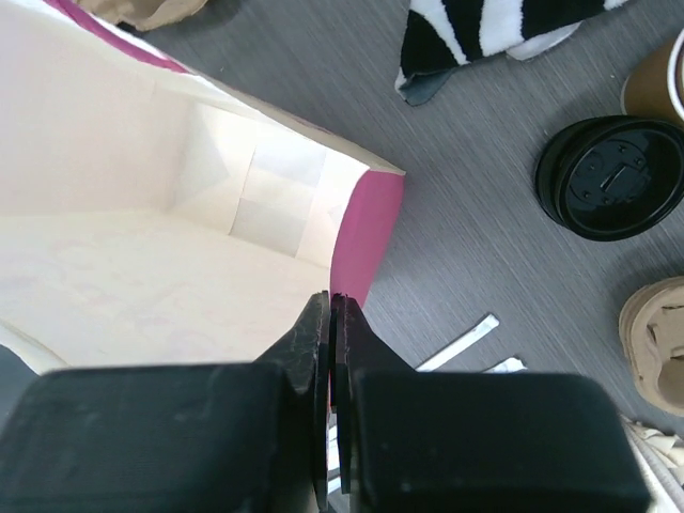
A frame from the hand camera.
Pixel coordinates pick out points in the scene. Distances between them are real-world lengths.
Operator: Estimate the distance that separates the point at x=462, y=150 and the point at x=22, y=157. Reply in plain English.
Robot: The real-world distance between the point at x=462, y=150 and the point at x=22, y=157 is approximately 31.3 centimetres.
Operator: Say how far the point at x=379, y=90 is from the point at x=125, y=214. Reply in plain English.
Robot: Measured point to point, the point at x=379, y=90 and the point at x=125, y=214 are 23.3 centimetres apart.
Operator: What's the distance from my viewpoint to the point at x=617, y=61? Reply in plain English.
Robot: From the viewpoint of this photo, the point at x=617, y=61 is 33.1 centimetres away.
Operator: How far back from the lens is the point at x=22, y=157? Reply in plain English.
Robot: From the lens, the point at x=22, y=157 is about 23.4 centimetres away.
